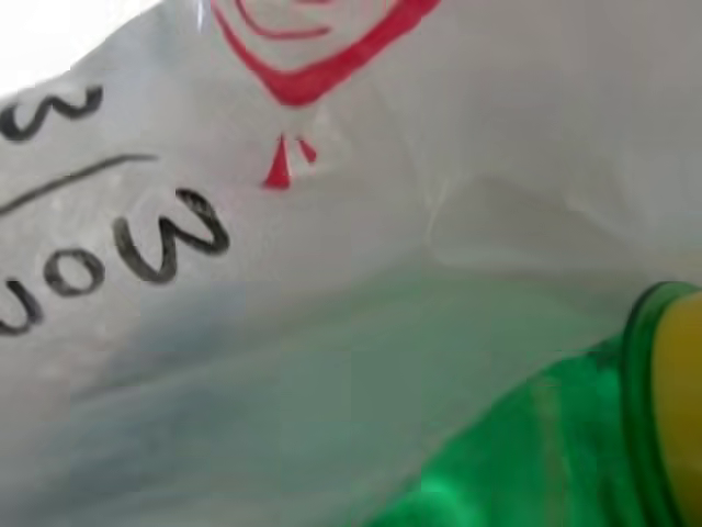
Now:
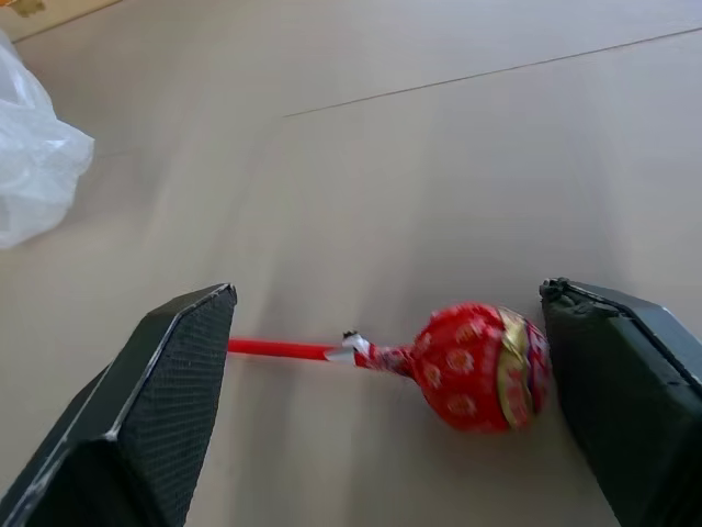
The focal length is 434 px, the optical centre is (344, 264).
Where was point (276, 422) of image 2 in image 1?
out of view
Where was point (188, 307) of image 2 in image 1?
on the gripper
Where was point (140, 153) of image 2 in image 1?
out of view
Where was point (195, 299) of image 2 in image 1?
out of view
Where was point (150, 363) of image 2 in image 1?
on the gripper
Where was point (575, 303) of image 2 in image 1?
on the gripper
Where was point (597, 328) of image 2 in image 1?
on the gripper
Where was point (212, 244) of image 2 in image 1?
out of view
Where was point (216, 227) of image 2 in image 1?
out of view
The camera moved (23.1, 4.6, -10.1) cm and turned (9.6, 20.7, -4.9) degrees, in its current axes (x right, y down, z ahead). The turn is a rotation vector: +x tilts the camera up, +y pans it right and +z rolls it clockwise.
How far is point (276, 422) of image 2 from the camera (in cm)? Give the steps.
Match in image 1: out of view, so can't triangulate
Depth by eye ~ 11.2 cm
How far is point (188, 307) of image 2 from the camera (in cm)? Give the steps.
Match in image 1: it moves with the camera, so can't triangulate
Depth by eye ~ 7.8 cm
